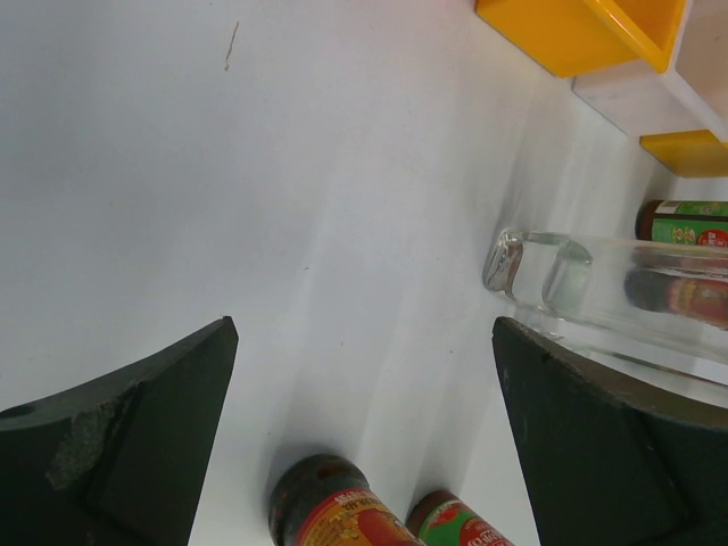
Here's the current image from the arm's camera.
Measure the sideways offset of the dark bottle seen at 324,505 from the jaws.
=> Left 22 millimeters
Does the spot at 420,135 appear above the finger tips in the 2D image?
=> Yes
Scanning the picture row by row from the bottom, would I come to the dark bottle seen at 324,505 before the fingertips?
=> Yes
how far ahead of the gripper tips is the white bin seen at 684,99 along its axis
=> 225 millimeters
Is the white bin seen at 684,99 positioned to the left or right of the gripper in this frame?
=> Right
